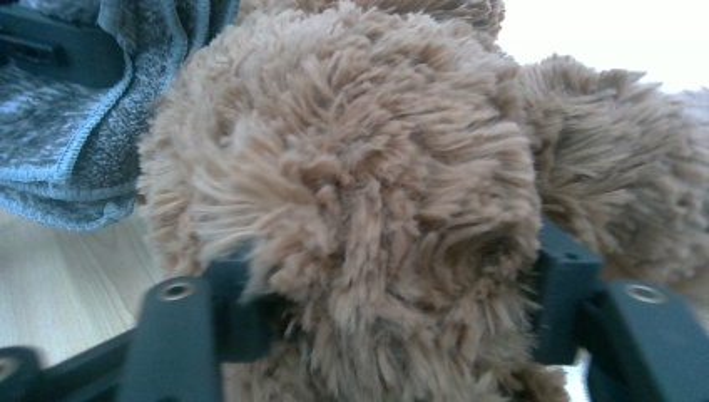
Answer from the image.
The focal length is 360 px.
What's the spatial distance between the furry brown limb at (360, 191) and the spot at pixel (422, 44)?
about 0.033 m
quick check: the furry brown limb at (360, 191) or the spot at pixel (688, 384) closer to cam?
the spot at pixel (688, 384)
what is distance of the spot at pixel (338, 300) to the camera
about 0.068 m
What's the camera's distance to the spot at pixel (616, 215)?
about 0.084 m
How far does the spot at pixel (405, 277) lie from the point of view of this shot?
about 0.069 m
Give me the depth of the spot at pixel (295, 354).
about 0.073 m
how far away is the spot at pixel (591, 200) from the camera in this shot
about 0.084 m
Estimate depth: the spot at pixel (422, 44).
about 0.075 m
